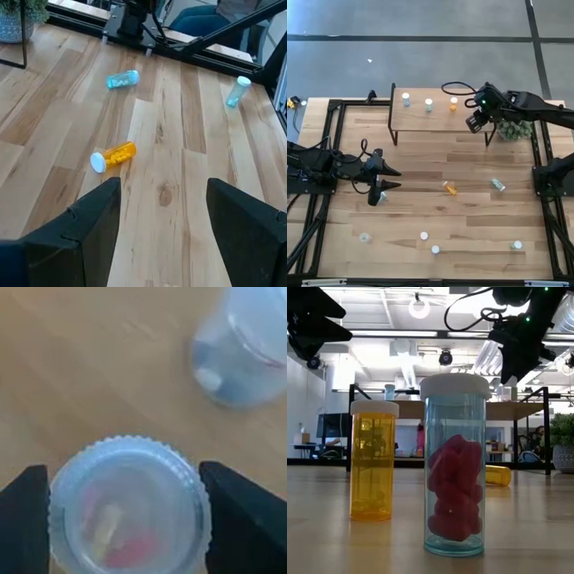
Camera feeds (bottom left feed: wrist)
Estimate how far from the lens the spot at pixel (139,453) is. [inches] 3.8
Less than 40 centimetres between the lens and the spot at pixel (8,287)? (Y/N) Y
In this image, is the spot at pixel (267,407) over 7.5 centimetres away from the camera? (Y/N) Y
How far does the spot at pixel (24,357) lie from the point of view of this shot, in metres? 0.161
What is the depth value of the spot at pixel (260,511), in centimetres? 8.5
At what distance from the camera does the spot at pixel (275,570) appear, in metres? 0.074
